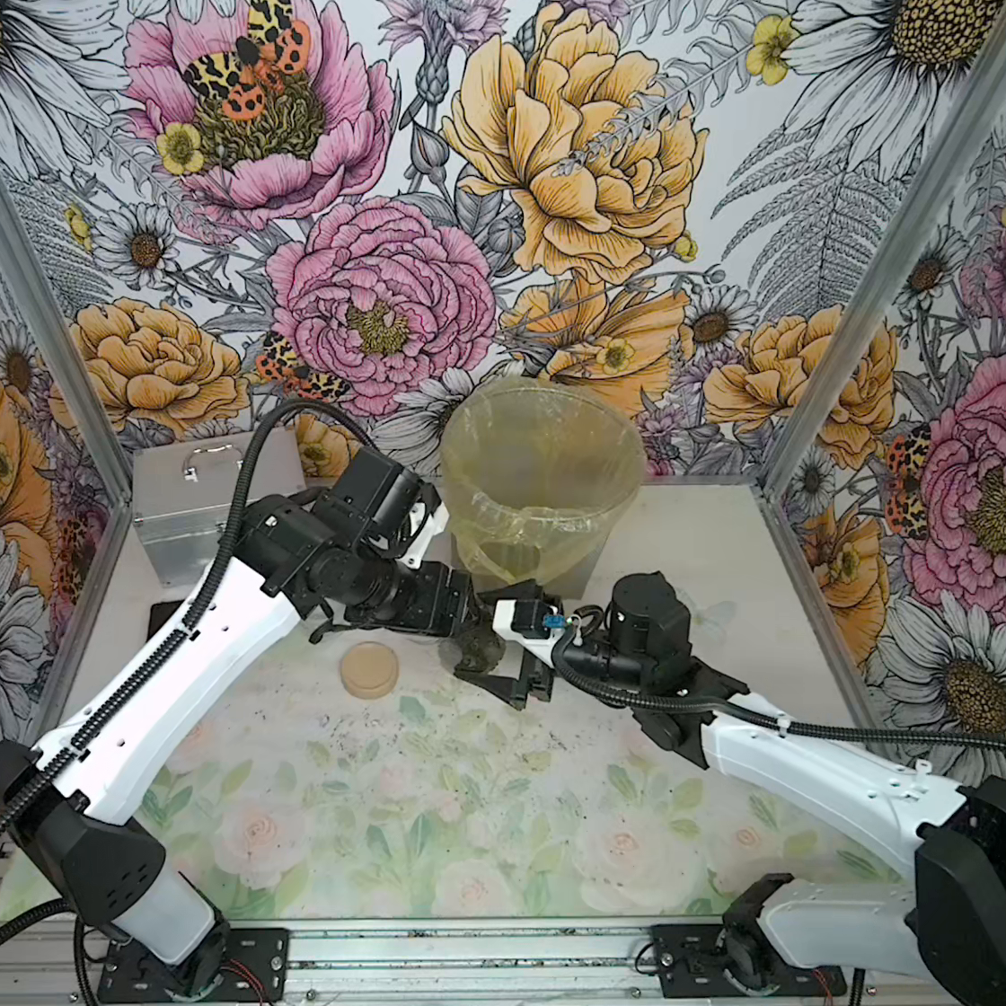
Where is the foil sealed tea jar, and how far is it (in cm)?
(478, 655), 75.5 cm
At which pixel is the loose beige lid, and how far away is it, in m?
(368, 669), 0.996 m
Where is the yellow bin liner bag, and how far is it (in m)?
(540, 470), 1.023 m
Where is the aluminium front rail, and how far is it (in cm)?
(29, 966), 77.0 cm
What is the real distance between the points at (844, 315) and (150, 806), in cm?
119.6
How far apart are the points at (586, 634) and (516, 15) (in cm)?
68.2
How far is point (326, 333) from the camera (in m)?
1.044
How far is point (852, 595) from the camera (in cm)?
105.6
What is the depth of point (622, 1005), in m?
0.736
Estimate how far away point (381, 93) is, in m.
0.811
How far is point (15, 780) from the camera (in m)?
0.418
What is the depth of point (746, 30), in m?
0.765
